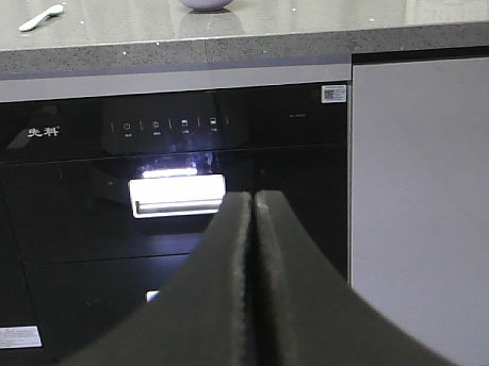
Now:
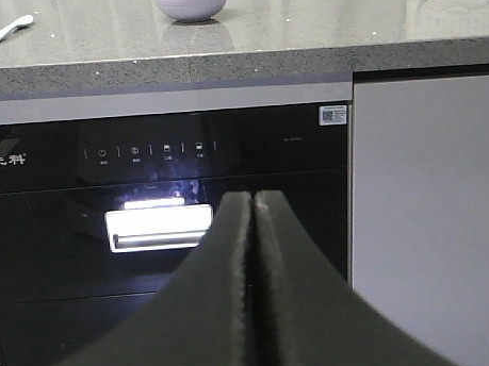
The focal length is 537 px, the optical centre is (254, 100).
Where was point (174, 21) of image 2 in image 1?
[190, 10]
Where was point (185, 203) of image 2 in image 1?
[199, 173]
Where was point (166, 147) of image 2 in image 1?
[184, 122]
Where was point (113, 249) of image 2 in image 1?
[135, 214]
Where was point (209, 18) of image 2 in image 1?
[222, 8]
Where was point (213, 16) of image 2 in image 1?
[226, 6]
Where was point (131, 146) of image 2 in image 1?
[152, 120]
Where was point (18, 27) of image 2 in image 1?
[50, 15]
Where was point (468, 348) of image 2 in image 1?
[459, 313]
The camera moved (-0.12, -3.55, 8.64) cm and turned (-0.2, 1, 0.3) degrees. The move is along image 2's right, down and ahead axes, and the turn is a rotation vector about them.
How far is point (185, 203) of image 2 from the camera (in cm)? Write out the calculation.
Same point in image 1: (199, 173)
Lens distortion: small
With the camera's turn undone = (199, 173) rotated by (0.2, -1, -0.3) degrees = (190, 172)
Parallax in y = 172 - 203 = -31 px
Pixels from centre = 172 - 100 = 72 px
Depth = (focal length × move down - pixels from centre × move ahead) / parallax = (537 × (-3.55) - 72 × 8.64) / (-31) = (-1906.35 - 622.08) / (-31) = -2528.43 / (-31) = 81.6 cm
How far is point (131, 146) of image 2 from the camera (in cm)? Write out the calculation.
Same point in image 1: (152, 120)
Lens distortion: small
With the camera's turn undone = (152, 120) rotated by (0.2, -1, -0.3) degrees = (142, 119)
Parallax in y = 119 - 146 = -27 px
Pixels from centre = 119 - 100 = 19 px
Depth = (focal length × move down - pixels from centre × move ahead) / parallax = (537 × (-3.55) - 19 × 8.64) / (-27) = (-1906.35 - 164.16) / (-27) = -2070.51 / (-27) = 76.7 cm
